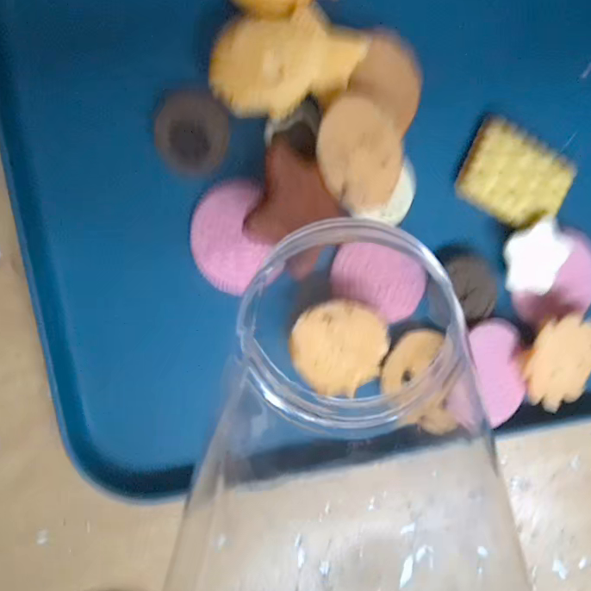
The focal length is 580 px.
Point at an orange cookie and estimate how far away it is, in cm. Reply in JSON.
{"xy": [562, 358], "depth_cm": 26.7}
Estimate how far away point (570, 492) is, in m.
0.30
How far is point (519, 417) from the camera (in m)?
0.28
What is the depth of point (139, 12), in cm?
22.7
